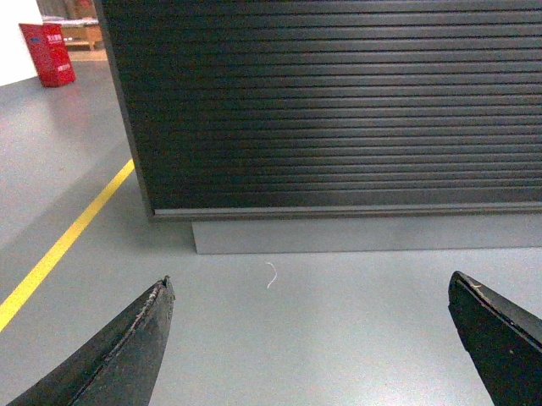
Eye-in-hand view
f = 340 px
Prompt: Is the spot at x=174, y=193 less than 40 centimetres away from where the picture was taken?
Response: nope

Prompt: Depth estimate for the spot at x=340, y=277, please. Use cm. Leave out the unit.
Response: 90.6

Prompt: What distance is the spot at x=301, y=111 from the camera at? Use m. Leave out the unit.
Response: 0.763

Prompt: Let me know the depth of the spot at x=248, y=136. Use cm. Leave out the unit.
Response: 79.2

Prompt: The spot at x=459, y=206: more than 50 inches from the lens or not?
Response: nope

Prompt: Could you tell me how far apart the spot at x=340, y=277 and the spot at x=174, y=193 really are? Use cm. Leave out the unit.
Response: 48.9

